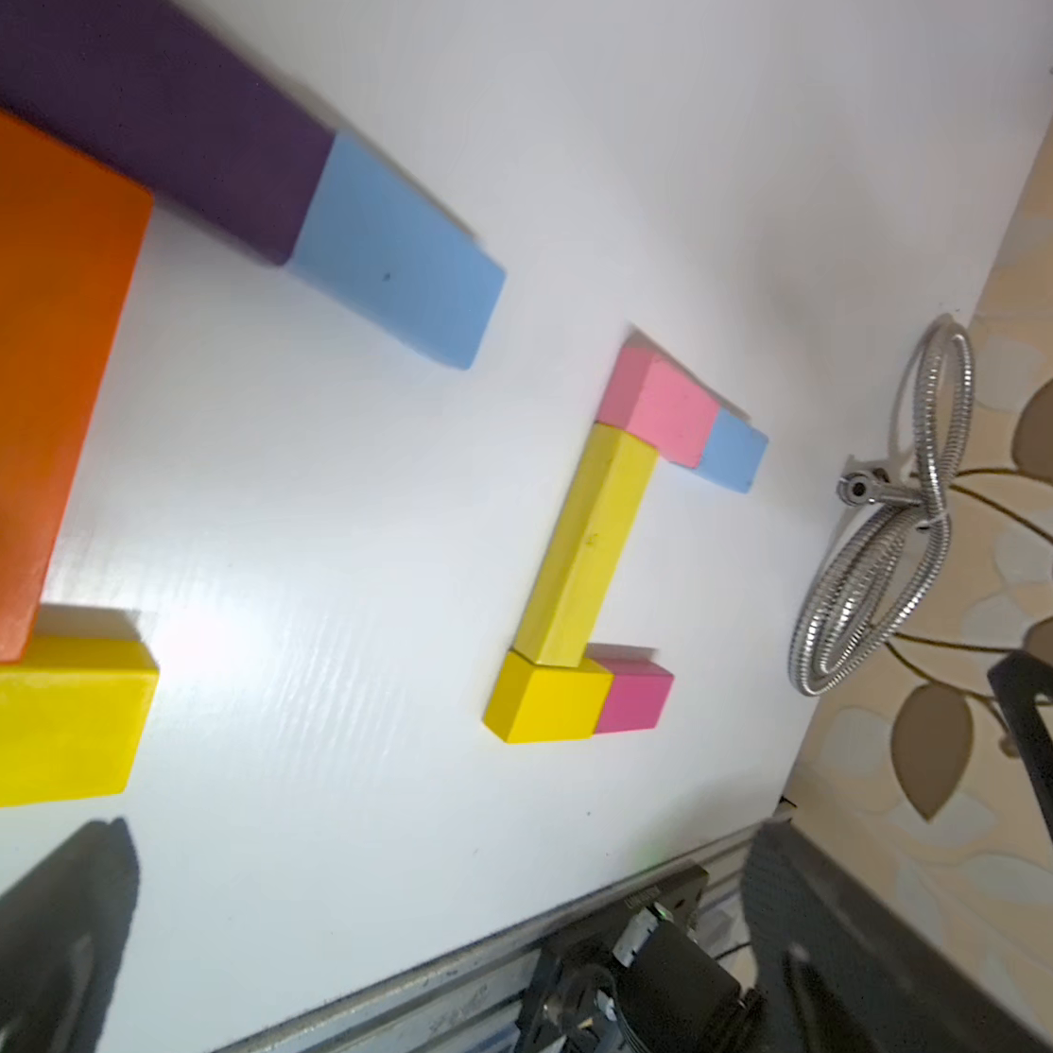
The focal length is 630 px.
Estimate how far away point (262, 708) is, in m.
0.181
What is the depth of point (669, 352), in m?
0.259
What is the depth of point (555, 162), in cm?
19.2
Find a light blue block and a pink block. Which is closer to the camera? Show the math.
Light blue block: pixel (382, 252), depth ≈ 14.8 cm
Pink block: pixel (660, 406), depth ≈ 24.0 cm
Comparison: 14.8 < 24.0
Answer: light blue block
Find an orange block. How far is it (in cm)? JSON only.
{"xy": [42, 225], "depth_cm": 10.8}
